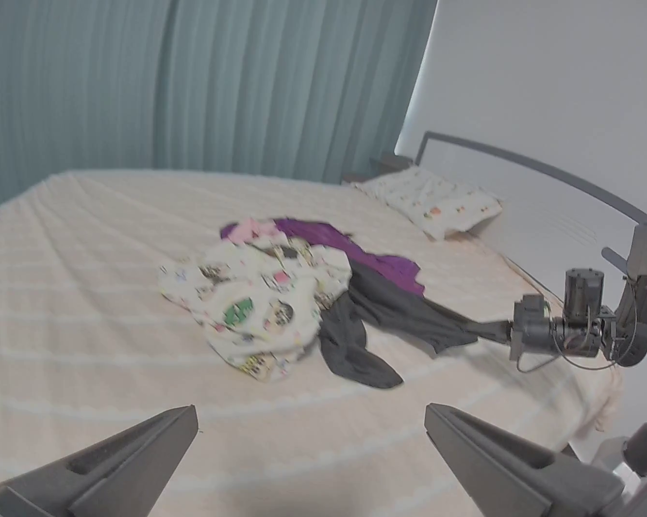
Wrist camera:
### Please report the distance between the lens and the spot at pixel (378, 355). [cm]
Roughly 36.6 cm.

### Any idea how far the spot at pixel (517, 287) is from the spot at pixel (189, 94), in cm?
The distance is about 183.7 cm.

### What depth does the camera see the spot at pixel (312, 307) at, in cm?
About 33.1 cm.

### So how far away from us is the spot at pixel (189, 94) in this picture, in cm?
120.4 cm from the camera.

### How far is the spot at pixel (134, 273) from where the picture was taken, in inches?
The spot at pixel (134, 273) sits about 15.0 in away.

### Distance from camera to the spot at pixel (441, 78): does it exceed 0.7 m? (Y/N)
Y

